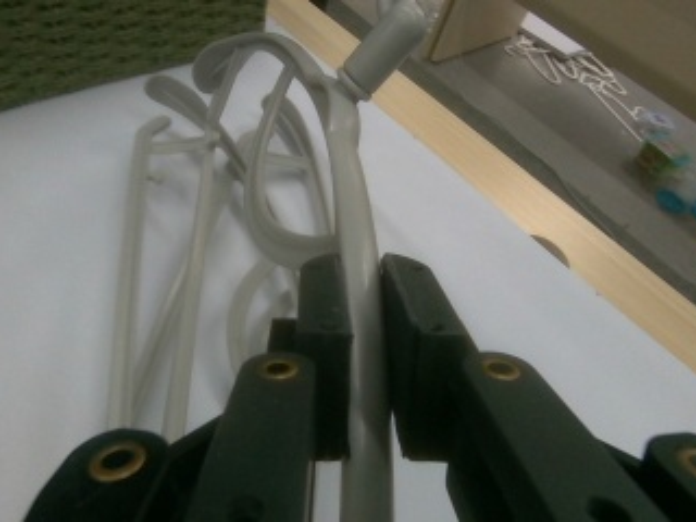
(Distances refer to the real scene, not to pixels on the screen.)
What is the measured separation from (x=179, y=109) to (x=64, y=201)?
0.122 metres

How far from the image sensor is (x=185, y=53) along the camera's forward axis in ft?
1.321

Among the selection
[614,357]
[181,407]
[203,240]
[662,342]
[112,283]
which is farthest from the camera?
[662,342]

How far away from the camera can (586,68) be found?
6.939ft

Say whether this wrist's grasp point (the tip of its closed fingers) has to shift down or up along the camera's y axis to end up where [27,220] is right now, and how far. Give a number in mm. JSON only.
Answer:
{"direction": "up", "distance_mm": 32}

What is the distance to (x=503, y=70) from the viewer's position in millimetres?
1929

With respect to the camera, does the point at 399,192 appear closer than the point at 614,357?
No

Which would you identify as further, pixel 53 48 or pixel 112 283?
pixel 53 48

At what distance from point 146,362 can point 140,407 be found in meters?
0.025

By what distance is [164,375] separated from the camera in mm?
252

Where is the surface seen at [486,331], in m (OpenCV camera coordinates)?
(0.092, 0.047, 0.322)

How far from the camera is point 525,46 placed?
2.094 metres

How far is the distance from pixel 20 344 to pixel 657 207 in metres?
1.867

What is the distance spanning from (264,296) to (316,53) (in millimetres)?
310

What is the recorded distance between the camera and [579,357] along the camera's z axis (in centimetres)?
32.7

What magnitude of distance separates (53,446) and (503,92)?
6.291 feet

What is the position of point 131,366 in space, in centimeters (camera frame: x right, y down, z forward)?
(-11.8, 5.8, 25.0)

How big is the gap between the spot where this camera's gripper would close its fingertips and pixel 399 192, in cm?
27.8

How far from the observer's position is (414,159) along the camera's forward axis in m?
0.409

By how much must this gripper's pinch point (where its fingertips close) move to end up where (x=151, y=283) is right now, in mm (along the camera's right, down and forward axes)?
(-121, 7, 168)

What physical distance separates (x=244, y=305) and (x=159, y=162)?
0.134m

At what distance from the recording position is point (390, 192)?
1.241ft

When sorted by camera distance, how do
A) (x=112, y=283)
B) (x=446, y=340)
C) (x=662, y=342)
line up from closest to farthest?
(x=446, y=340) → (x=112, y=283) → (x=662, y=342)

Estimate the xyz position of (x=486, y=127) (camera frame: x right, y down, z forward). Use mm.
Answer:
(475, -464, 1670)

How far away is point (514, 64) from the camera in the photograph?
1.982 metres

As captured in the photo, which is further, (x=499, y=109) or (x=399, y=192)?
(x=499, y=109)

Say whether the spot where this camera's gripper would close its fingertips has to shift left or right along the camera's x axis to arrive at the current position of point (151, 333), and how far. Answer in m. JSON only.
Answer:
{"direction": "left", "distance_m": 0.114}
